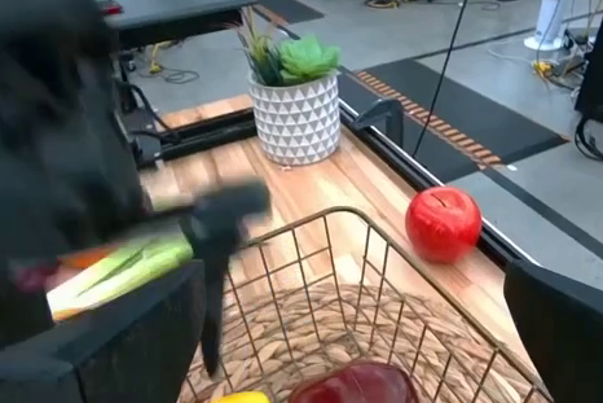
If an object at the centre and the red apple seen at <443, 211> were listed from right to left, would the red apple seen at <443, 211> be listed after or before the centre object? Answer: Before.
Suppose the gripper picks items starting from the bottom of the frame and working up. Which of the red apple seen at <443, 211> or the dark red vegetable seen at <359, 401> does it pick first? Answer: The dark red vegetable.
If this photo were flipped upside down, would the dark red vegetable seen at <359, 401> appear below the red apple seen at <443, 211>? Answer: No.
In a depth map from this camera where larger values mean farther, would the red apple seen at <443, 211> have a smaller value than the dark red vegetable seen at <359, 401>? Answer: No.
